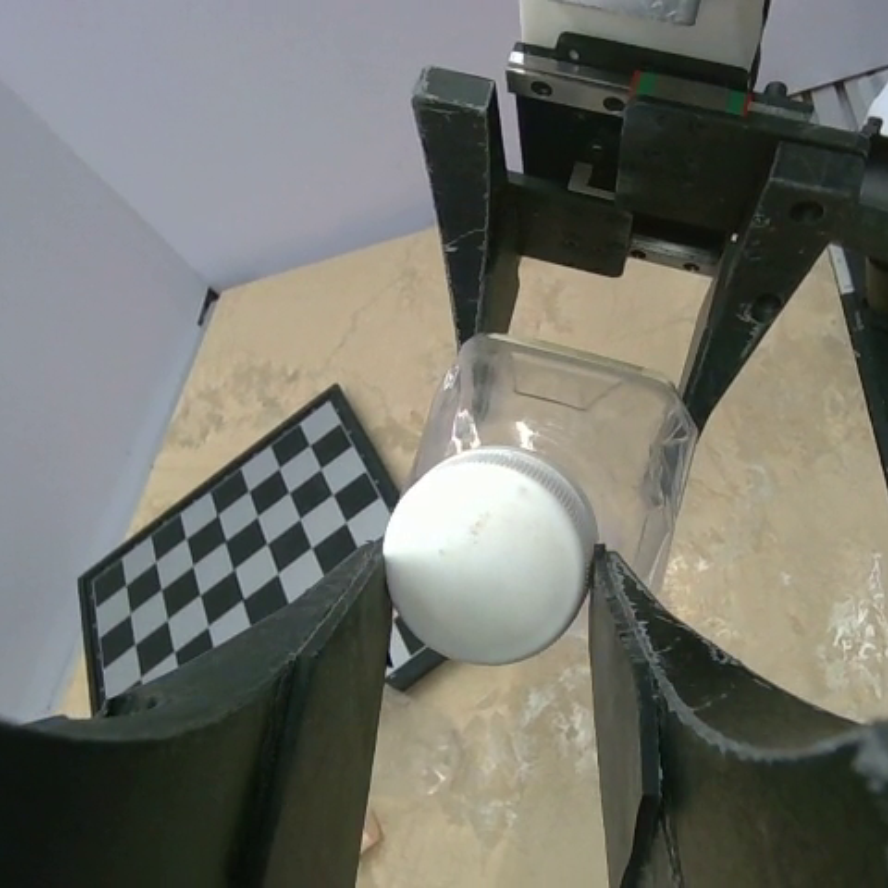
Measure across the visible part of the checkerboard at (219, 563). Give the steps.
Actual size ≈ 30.9 cm
Endpoints: (90, 660), (372, 450)
Size in the image = √((372 - 90)² + (660 - 450)²) = 352 px
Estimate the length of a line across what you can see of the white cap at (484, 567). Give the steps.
Actual size ≈ 4.2 cm
Endpoints: (464, 660), (510, 448)
Size in the image = √((510 - 464)² + (660 - 448)²) = 217 px
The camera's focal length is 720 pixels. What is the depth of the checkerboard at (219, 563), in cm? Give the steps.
Depth = focal length × actual size / size in the image = 720 × 30.9 / 352 = 63.2 cm
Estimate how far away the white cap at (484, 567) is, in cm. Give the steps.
Depth = focal length × actual size / size in the image = 720 × 4.2 / 217 = 13.9 cm
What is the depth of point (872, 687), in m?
0.408
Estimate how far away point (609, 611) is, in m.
0.110
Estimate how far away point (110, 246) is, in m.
0.817
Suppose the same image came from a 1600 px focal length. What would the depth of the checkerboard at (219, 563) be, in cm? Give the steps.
Depth = focal length × actual size / size in the image = 1600 × 30.9 / 352 = 140.5 cm
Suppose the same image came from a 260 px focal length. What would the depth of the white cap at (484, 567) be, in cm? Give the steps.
Depth = focal length × actual size / size in the image = 260 × 4.2 / 217 = 5.0 cm
